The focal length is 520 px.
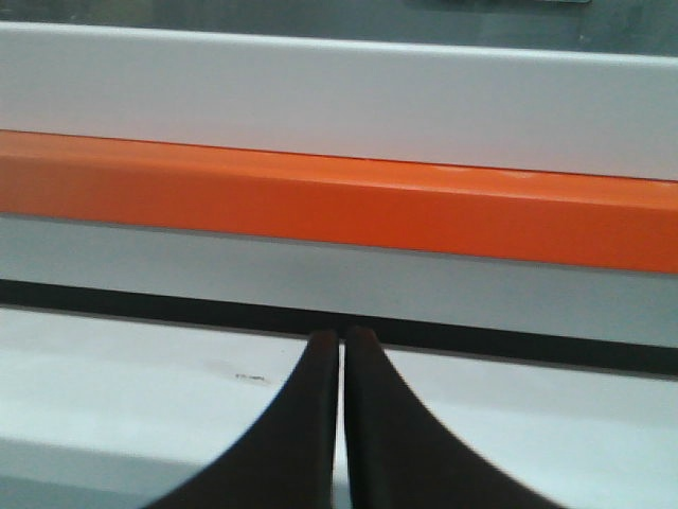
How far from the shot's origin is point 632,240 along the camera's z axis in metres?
0.17

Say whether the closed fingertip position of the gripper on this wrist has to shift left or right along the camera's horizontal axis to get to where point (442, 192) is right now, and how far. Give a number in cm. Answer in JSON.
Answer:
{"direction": "right", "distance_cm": 3.2}

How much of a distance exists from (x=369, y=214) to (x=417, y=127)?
0.118ft

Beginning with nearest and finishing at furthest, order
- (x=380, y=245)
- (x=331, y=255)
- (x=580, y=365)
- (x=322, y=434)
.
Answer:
1. (x=322, y=434)
2. (x=380, y=245)
3. (x=331, y=255)
4. (x=580, y=365)

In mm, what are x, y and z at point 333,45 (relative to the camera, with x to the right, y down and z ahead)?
(-2, -61, 166)

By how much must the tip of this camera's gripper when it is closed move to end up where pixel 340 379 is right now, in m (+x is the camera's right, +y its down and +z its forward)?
(0.000, 0.003, 0.004)

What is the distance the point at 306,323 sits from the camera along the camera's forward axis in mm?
224

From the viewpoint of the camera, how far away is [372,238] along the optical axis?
17.3cm

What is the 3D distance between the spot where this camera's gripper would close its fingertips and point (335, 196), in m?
0.07

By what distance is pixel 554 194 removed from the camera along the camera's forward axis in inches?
6.49

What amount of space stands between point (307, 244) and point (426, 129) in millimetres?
59

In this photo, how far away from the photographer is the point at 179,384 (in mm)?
200

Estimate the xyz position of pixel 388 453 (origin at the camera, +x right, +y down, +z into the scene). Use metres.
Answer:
(0.007, 0.029, 0.072)

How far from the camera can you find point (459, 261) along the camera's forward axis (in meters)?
0.19

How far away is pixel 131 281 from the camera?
212 millimetres

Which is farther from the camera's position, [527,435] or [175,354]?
[175,354]

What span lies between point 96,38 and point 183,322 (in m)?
0.12

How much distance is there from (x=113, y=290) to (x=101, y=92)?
0.282 feet

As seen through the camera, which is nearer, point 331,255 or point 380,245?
point 380,245

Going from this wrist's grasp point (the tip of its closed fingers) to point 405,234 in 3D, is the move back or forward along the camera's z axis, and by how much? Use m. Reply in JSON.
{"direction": "forward", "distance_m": 0.051}

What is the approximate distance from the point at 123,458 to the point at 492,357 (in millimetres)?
144

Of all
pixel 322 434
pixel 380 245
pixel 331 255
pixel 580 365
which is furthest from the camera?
pixel 580 365

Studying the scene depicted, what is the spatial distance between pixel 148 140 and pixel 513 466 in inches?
6.65

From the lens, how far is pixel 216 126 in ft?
0.62

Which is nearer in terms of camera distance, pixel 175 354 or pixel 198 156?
pixel 198 156

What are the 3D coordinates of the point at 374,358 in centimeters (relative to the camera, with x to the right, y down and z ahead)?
(0.7, 2.4, 10.3)

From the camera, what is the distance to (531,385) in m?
0.21
